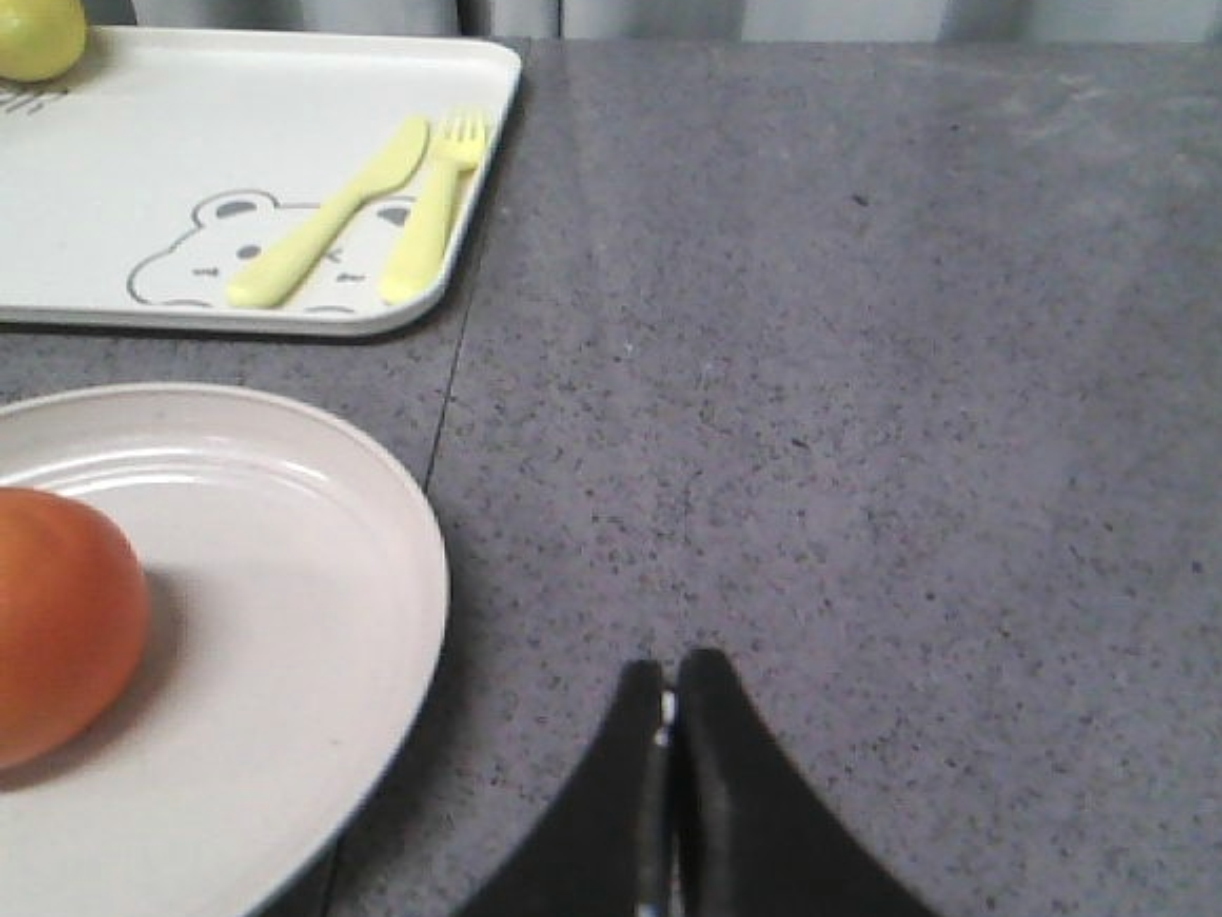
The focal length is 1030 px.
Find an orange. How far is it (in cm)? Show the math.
Pixel: (72, 578)
Edge pixels: (74, 500), (74, 734)
Apparent size = 734 - 500 = 234 px
Actual size: about 5.6 cm
Distance = focal length * actual size / apparent size = 1030 * 5.6 / 234 = 24.6 cm
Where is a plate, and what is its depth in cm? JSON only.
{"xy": [287, 542], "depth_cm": 31.2}
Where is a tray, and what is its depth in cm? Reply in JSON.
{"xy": [156, 163], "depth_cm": 48.3}
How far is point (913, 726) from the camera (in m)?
0.273
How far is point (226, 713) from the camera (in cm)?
27.3
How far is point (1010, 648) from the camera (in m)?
0.293
